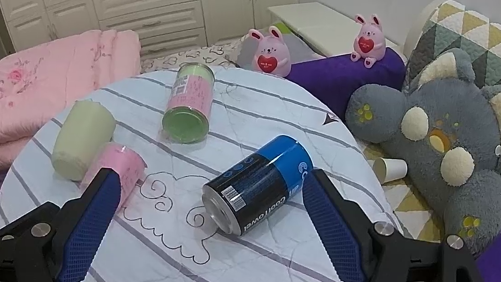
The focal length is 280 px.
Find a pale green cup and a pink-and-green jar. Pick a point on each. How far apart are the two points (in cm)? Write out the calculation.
Pale green cup: at (83, 140), depth ≈ 36.0 cm
Pink-and-green jar: at (190, 103), depth ≈ 38.4 cm
Offset in the image plane ≈ 15.8 cm
Depth offset = 38.4 - 36.0 = 2.4 cm
Straight-line distance = √(offset in the image plane² + depth offset²) = √(15.8² + 2.4²) = 16.0 cm
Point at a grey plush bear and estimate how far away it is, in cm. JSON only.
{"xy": [443, 138], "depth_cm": 51.8}
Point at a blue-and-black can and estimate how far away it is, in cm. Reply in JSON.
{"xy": [258, 183], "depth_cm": 26.1}
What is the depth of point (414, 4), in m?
0.93
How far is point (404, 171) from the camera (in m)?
0.62
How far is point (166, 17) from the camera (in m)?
2.05
